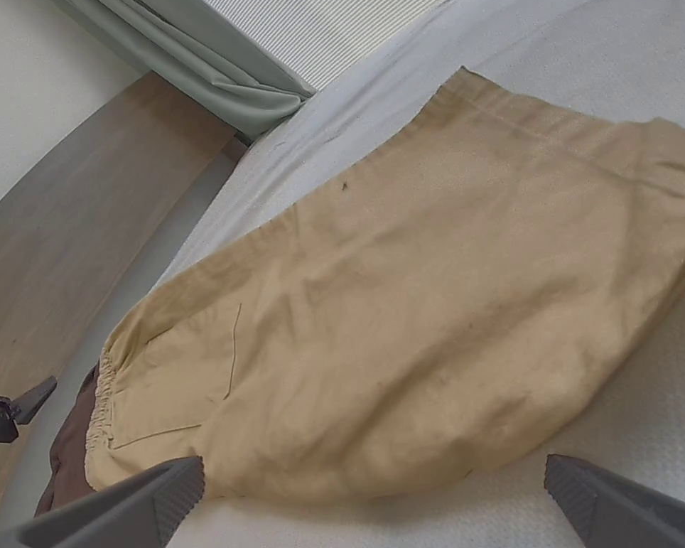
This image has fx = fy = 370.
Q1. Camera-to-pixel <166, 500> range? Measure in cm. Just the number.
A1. 7.5

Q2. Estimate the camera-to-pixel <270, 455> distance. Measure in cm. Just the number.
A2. 15.7

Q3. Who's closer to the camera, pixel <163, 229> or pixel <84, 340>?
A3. pixel <84, 340>

